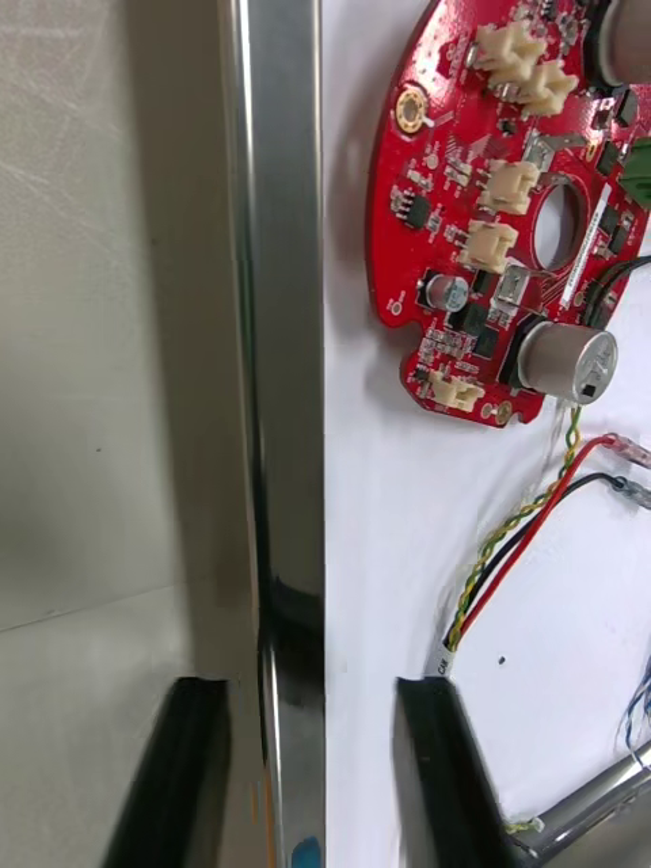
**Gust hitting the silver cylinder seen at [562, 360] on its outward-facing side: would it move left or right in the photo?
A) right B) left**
B)

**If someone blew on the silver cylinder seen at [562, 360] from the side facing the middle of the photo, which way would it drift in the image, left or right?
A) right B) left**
A)

